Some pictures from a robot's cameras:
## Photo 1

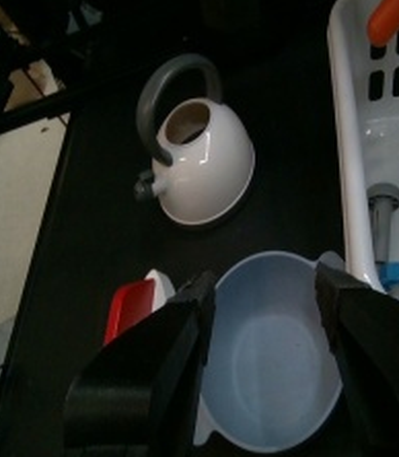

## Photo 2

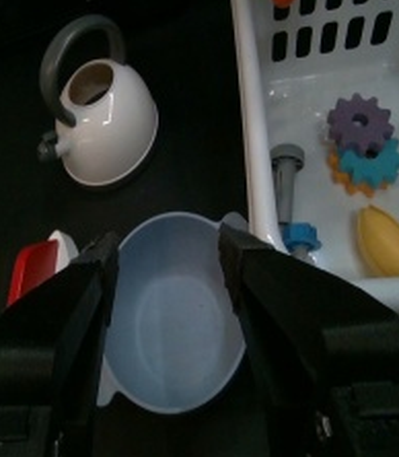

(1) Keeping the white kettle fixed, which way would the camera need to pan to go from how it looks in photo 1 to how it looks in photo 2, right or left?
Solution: right
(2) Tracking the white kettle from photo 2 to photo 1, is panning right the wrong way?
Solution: no
